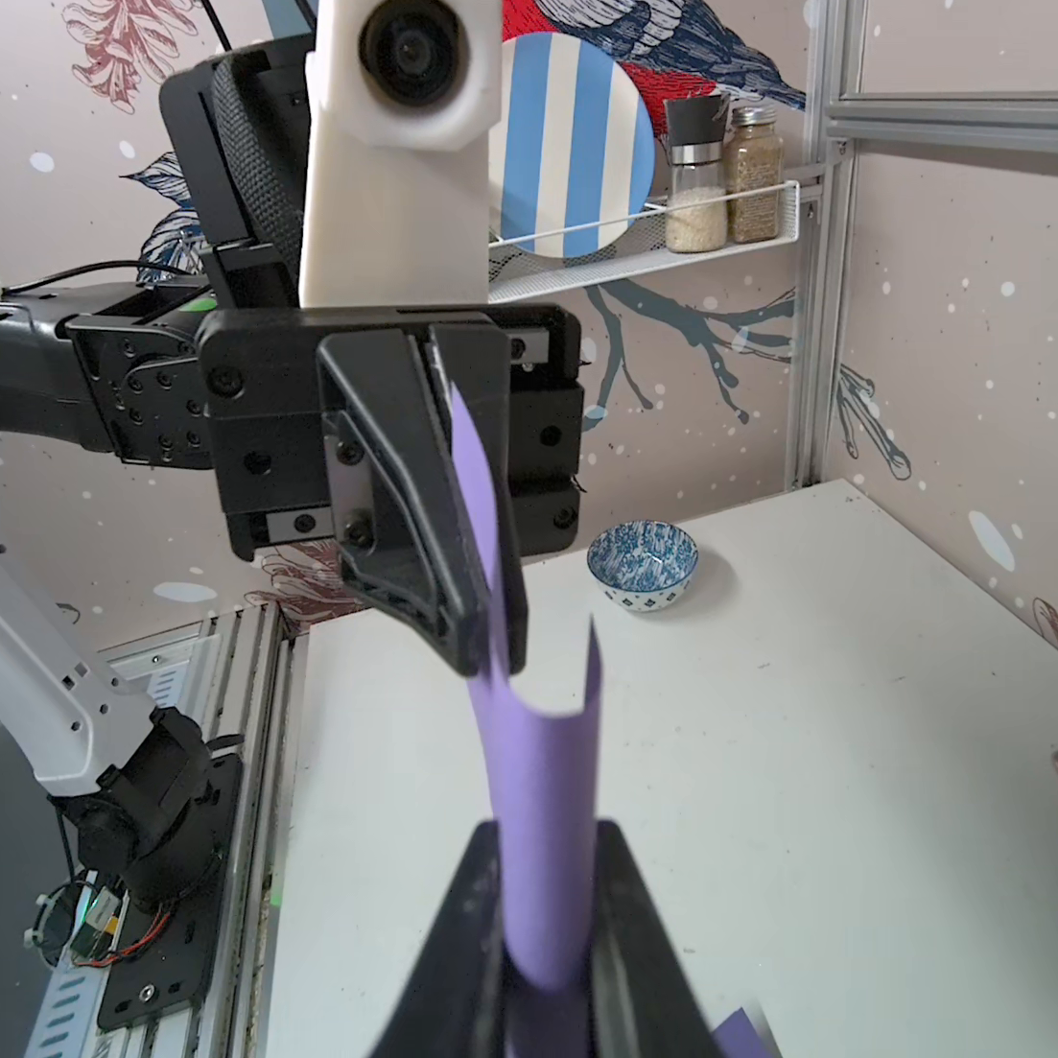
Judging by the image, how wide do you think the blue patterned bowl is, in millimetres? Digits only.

118

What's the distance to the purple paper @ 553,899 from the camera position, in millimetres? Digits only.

68

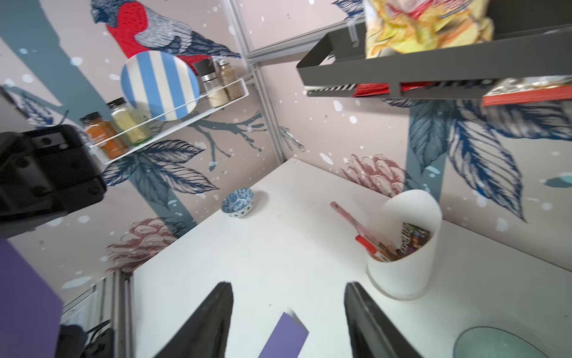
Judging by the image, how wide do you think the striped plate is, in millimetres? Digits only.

198

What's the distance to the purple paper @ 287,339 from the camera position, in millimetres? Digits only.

388

